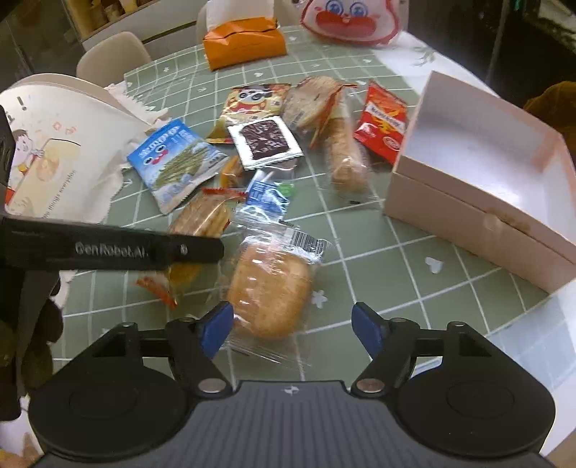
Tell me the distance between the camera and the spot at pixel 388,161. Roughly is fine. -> around 0.25m
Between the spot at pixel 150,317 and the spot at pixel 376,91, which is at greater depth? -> the spot at pixel 376,91
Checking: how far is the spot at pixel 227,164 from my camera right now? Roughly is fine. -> around 0.26m
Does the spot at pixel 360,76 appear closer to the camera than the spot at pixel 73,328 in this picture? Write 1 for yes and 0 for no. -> 0
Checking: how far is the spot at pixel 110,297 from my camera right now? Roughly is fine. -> around 0.22m
